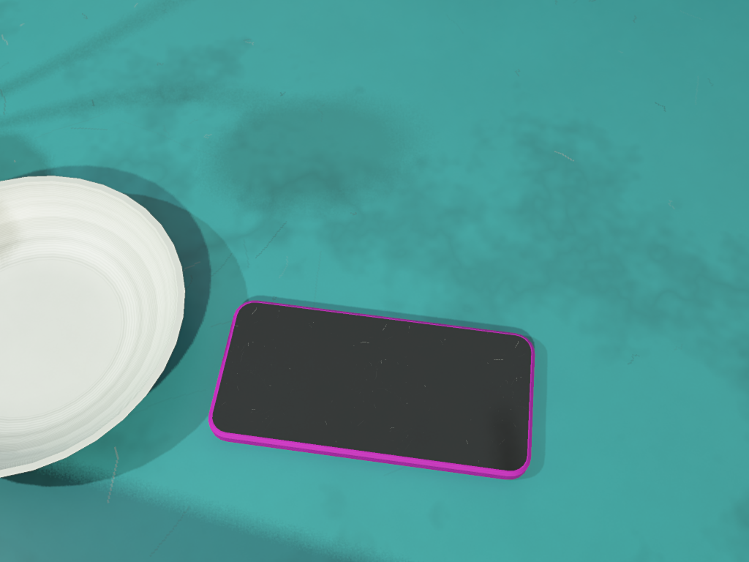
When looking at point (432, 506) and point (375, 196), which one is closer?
point (432, 506)

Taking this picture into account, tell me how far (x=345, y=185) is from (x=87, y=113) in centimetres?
15.3

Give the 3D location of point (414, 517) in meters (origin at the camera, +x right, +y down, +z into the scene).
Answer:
(0.017, 0.100, 0.335)

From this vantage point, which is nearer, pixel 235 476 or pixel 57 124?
pixel 235 476

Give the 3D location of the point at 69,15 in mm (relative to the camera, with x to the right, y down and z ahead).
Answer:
(-186, -162, 482)

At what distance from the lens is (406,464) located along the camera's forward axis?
1.122 ft

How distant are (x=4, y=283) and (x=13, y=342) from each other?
1.33 inches

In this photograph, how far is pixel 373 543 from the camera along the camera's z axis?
0.329 meters

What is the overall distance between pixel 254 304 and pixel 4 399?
0.118 m

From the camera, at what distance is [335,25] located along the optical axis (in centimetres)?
48.1

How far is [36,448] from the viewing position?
13.08 inches

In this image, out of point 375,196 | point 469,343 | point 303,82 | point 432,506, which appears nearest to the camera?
point 432,506

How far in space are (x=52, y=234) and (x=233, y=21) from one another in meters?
0.178

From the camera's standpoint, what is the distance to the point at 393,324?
37.1 cm

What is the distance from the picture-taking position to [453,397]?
1.159 feet

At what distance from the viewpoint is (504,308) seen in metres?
0.385

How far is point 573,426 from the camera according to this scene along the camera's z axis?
35.6 cm
